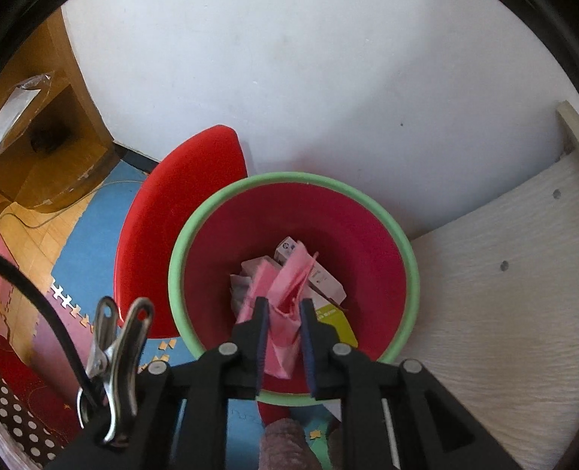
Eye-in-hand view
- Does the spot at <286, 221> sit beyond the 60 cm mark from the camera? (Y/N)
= N
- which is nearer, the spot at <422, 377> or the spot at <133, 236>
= spot at <422, 377>
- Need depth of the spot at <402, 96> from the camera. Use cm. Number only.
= 20.5
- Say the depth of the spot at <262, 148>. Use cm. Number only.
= 39.1
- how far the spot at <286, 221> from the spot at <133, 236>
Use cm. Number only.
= 21.2
